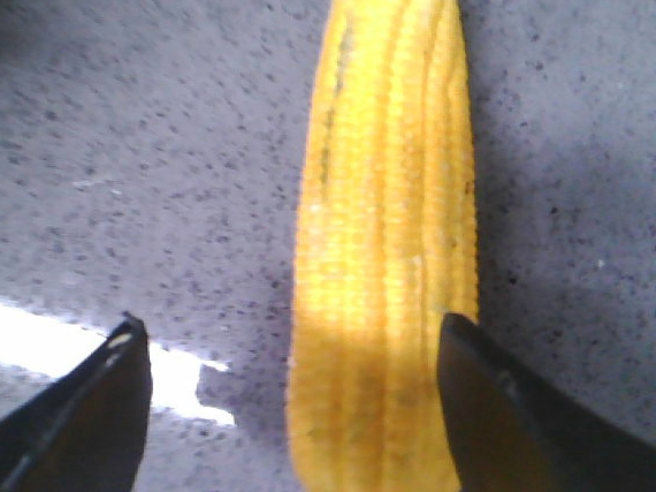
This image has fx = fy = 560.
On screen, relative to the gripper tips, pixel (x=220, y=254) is higher.
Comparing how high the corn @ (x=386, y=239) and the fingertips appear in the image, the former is higher.
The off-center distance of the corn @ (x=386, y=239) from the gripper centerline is 2 cm right.
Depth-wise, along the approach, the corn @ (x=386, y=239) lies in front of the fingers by 3 cm.
